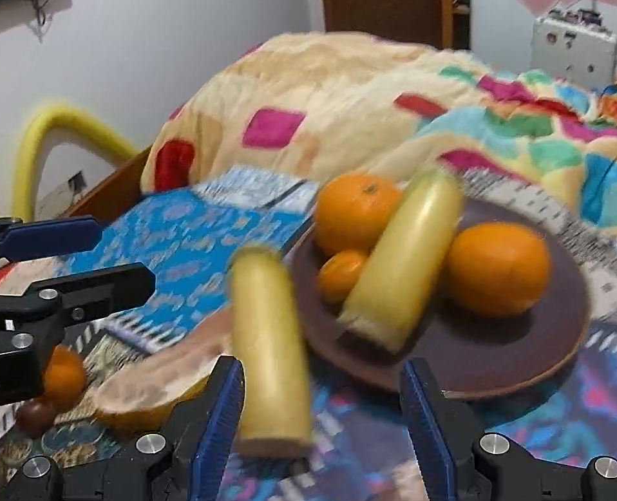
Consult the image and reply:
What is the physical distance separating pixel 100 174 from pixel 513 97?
4.356ft

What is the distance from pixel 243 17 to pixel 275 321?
83.40 inches

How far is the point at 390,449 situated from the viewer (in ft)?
0.55

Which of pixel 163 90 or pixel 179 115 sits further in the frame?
pixel 163 90

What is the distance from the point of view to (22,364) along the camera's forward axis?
0.285 feet

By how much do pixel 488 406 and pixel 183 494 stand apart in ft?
0.55

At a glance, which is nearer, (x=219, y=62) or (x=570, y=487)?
(x=570, y=487)

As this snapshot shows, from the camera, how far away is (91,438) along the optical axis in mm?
182

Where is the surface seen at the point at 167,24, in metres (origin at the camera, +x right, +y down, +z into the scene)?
(-0.590, -0.953, 1.402)

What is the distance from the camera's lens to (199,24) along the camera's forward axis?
157.7cm

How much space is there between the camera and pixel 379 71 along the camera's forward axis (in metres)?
0.76

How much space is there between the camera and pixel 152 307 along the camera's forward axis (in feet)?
0.88

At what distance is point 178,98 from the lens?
158.1 cm

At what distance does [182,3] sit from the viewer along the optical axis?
1438 millimetres

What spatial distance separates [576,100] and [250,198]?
816 mm

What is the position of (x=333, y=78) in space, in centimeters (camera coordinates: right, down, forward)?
(4.5, -31.8, 68.9)

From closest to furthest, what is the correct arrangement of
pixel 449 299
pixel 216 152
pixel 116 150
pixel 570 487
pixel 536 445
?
pixel 570 487 < pixel 536 445 < pixel 449 299 < pixel 216 152 < pixel 116 150

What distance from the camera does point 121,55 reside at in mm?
1245

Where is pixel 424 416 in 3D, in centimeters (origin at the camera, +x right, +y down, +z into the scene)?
(2.8, 4.0, 8.7)

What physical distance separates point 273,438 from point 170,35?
1720 mm

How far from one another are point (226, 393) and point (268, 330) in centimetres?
9.1

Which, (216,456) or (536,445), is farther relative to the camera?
(536,445)

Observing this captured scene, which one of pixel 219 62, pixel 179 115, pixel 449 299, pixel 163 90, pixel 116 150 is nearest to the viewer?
pixel 449 299
